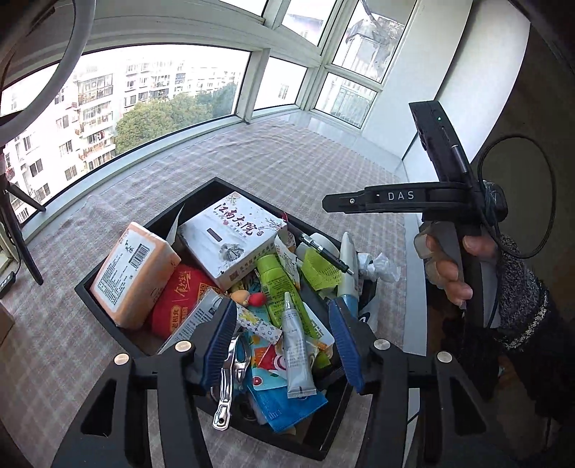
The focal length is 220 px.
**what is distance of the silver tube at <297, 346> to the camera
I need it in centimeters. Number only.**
22.2

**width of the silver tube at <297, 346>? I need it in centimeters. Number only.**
2.7

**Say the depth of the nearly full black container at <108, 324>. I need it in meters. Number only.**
0.174

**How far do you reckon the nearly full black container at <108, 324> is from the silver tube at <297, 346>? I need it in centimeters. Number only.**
21.4

